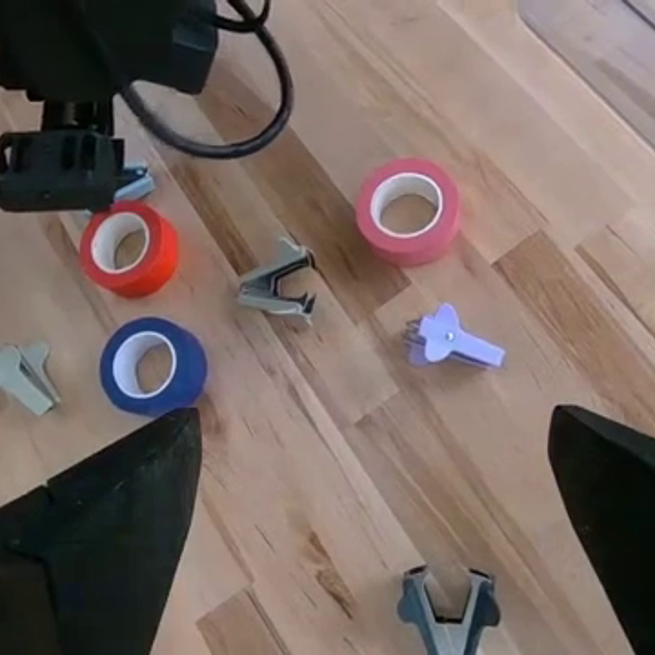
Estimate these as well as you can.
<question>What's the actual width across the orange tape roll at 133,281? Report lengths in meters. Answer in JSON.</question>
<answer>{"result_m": 0.066}</answer>
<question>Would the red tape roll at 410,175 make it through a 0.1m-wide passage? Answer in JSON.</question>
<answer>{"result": true}</answer>
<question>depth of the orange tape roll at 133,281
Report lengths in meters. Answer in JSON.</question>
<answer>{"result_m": 0.385}</answer>
